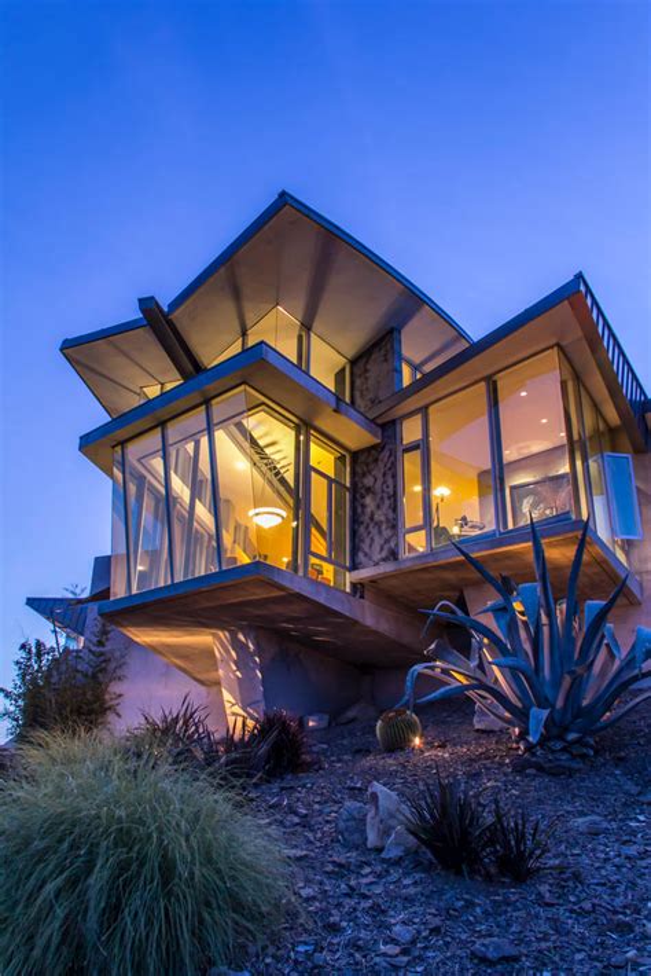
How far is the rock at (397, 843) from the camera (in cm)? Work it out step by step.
Opposite edges: (384, 858), (411, 834)
True size: about 23.5 cm
Apparent size = sqrt((411 - 384)^2 + (858 - 834)^2) = 36 px
Focal length: about 670 px
Distance = focal length * true size / apparent size = 670 * 23.5 / 36 = 437.4 cm
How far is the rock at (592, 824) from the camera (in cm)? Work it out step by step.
Opposite edges: (572, 823), (608, 827)
True size: about 25.6 cm
Apparent size = sqrt((608 - 572)^2 + (827 - 823)^2) = 36 px
Distance = focal length * true size / apparent size = 670 * 25.6 / 36 = 476.4 cm
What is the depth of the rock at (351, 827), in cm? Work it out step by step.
Opposite edges: (352, 800), (351, 848)
True size: about 34.3 cm
Apparent size = sqrt((352 - 351)^2 + (848 - 800)^2) = 48 px
Distance = focal length * true size / apparent size = 670 * 34.3 / 48 = 478.8 cm
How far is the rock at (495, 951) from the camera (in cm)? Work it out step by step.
Opposite edges: (471, 951), (519, 951)
True size: about 22.7 cm
Apparent size = 519 - 471 = 48 px
Distance = focal length * true size / apparent size = 670 * 22.7 / 48 = 316.9 cm
